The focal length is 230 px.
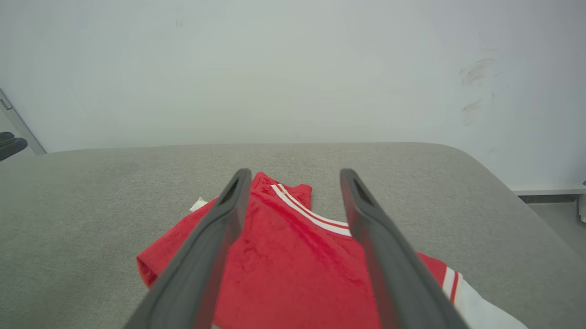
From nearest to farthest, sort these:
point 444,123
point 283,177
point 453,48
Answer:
point 283,177 < point 453,48 < point 444,123

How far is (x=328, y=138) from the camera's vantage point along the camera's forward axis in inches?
26.10

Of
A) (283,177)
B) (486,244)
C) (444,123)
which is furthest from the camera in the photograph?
(444,123)

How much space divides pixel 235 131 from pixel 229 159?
9.52 inches

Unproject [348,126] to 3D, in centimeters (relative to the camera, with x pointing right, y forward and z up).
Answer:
(16.3, 64.2, 10.1)

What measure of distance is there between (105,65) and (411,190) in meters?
0.80

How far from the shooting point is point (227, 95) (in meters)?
0.61

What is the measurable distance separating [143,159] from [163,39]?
1.028 feet

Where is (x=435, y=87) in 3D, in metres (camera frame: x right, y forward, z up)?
(0.378, 0.573, 0.196)

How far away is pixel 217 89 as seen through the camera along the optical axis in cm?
60.6

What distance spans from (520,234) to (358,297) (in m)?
0.25

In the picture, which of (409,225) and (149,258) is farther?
(409,225)

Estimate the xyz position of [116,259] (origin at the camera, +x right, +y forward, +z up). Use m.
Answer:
(-0.215, 0.264, -0.121)

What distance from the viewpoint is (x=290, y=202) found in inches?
11.84

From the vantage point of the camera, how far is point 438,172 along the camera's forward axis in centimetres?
39.1

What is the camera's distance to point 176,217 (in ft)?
1.04

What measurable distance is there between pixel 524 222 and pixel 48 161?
935mm

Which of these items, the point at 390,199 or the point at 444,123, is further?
the point at 444,123

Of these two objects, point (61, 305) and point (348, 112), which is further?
point (348, 112)

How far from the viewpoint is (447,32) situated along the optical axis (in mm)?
507

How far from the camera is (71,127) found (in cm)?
70.4

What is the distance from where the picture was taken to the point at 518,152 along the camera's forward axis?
0.66m

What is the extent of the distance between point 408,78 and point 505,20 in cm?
24.3
